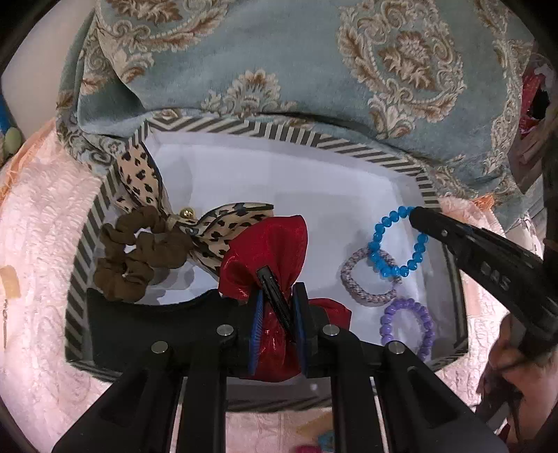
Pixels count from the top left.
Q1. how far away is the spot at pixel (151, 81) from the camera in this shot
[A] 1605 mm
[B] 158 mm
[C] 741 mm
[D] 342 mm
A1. [B] 158 mm

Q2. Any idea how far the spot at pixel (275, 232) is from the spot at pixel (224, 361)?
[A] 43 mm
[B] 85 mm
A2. [B] 85 mm

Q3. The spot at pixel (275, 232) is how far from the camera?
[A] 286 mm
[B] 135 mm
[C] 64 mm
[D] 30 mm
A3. [B] 135 mm

